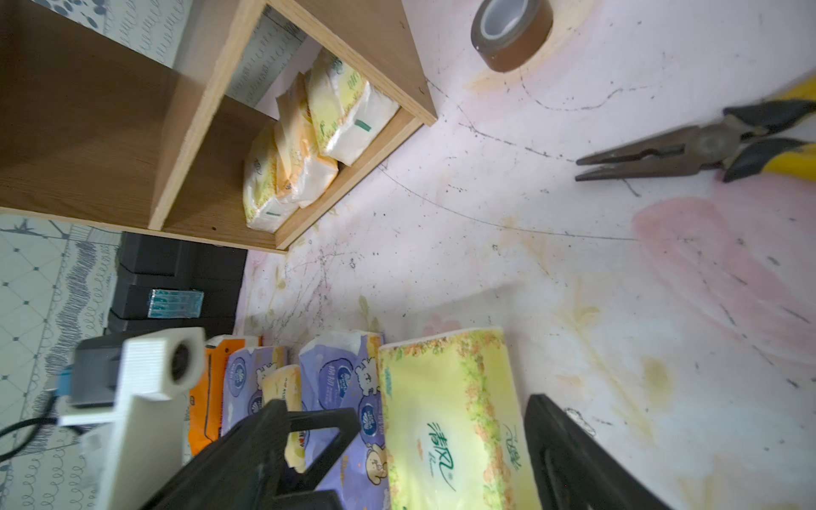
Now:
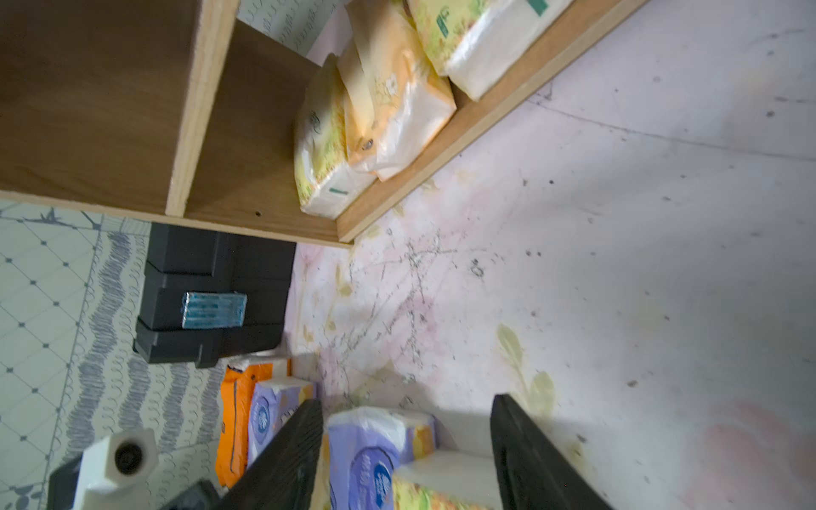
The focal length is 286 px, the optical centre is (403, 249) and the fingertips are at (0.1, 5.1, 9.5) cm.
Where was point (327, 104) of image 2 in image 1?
[265, 156]
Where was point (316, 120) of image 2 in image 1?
[258, 165]
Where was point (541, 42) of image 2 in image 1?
[376, 141]
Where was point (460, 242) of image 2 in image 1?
[345, 248]
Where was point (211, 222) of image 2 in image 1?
[180, 234]
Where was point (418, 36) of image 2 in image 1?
[313, 130]
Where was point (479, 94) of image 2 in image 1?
[350, 163]
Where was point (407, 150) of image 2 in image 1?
[313, 191]
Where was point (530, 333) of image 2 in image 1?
[372, 298]
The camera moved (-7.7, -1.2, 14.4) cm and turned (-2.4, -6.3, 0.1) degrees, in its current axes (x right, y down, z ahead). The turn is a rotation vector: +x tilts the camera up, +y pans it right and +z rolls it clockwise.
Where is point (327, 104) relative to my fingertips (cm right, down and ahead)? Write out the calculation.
Match in image 1: (265, 156)
Lens distortion: small
With the camera's turn undone = (265, 156) rotated by (2.4, 6.3, -0.1) degrees = (300, 147)
Disparity in y = 147 - 104 = 43 px
Pixels from centre = 147 - 249 = -102 px
Depth = (focal length · move down - pixels from centre · move ahead) / disparity = (286 · (-1.2) - (-102) · 14.4) / 43 = (-343.2 - (-1468.8)) / 43 = 1125.6 / 43 = 26.2 cm
Right of the camera ≈ -7.1 cm
Down from the camera ≈ -12.4 cm
From the fingertips = (right, down, depth) - fingertips = (-7.1, -12.4, 26.2) - (0.1, 5.1, 9.5) = (-7.2, -17.5, 16.7) cm
Would the fingertips close on that exact spot? no
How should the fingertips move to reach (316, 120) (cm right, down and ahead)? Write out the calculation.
Match in image 1: (258, 165)
Lens distortion: small
With the camera's turn undone = (258, 165) rotated by (2.4, 6.3, -0.1) degrees = (294, 156)
Disparity in y = 156 - 120 = 36 px
Pixels from centre = 156 - 249 = -93 px
Depth = (focal length · move down - pixels from centre · move ahead) / disparity = (286 · (-1.2) - (-93) · 14.4) / 36 = (-343.2 - (-1339.2)) / 36 = 996 / 36 = 27.7 cm
Right of the camera ≈ -8.5 cm
Down from the camera ≈ -11.7 cm
From the fingertips = (right, down, depth) - fingertips = (-8.5, -11.7, 27.7) - (0.1, 5.1, 9.5) = (-8.6, -16.8, 18.2) cm
Would the fingertips close on that exact spot? no
